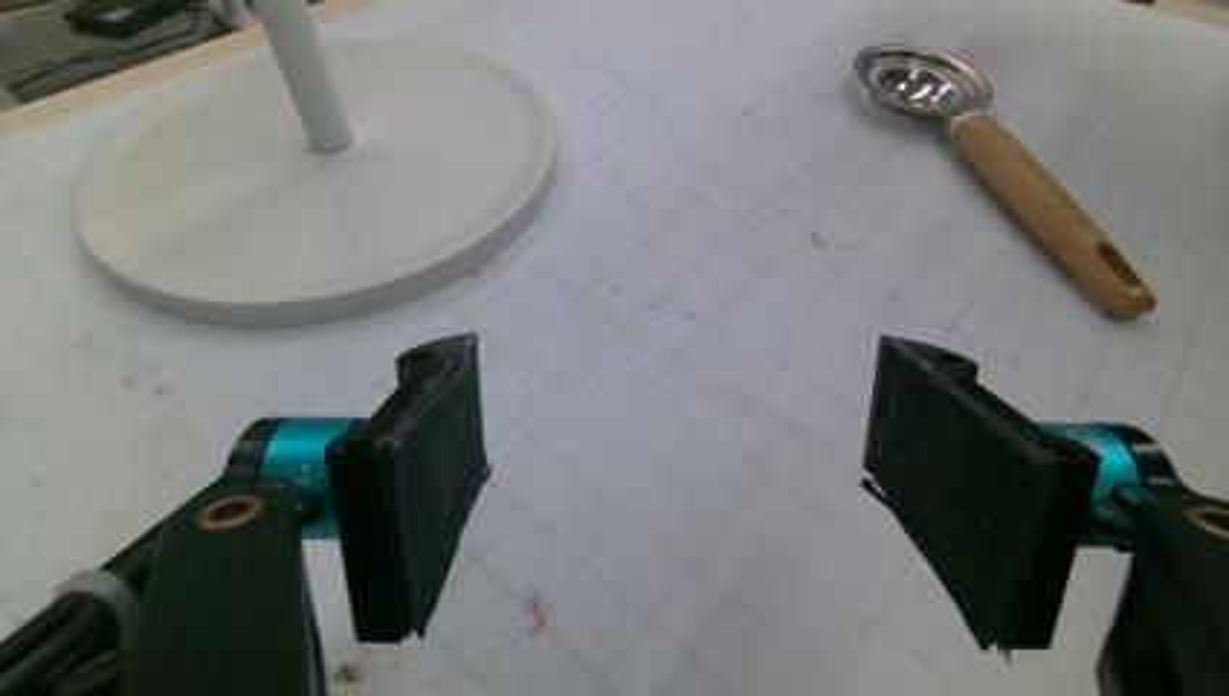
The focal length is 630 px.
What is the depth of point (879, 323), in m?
0.240
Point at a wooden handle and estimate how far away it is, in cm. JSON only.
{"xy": [1042, 207], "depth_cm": 26.4}
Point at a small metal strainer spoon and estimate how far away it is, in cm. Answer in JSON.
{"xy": [920, 79], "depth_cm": 34.2}
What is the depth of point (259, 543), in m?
0.061
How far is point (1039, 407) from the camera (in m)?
0.216
